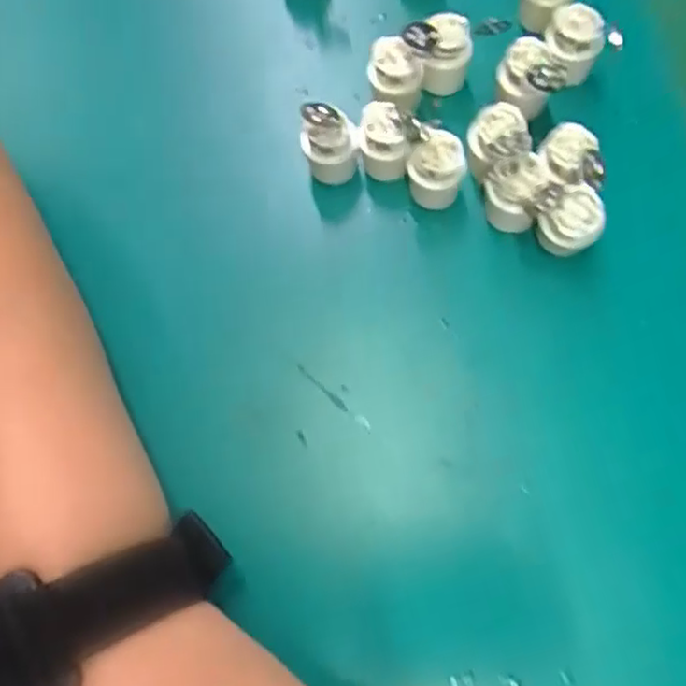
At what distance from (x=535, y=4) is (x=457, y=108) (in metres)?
0.051

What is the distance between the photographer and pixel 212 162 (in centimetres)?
63.6

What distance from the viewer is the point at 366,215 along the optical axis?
589 millimetres

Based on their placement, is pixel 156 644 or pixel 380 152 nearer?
pixel 156 644

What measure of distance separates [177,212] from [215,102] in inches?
6.34

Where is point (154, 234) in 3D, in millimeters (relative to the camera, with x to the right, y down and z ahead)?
(-199, -115, 737)

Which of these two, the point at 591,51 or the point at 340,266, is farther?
the point at 340,266

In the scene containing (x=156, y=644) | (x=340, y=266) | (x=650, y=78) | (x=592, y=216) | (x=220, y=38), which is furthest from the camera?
(x=340, y=266)

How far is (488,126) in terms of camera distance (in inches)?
10.21

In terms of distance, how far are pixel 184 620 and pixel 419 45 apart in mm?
216

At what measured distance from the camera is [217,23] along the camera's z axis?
1.572 feet

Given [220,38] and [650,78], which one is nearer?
[650,78]

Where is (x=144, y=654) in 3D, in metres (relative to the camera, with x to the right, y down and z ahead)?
(-0.051, 0.080, 0.178)

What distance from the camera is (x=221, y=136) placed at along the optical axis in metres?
0.603

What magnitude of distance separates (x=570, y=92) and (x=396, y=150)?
8.7 centimetres

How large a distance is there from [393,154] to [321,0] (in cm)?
11.0

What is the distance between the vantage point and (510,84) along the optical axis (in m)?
0.273

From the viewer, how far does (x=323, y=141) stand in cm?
26.2

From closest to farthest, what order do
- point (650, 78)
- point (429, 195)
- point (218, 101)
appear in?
point (429, 195) → point (650, 78) → point (218, 101)

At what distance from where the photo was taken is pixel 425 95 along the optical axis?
295 millimetres

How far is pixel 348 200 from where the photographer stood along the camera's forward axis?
28.7 cm

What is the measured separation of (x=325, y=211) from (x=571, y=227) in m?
0.100

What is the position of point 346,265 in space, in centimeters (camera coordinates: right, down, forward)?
(0.3, -7.0, 63.0)
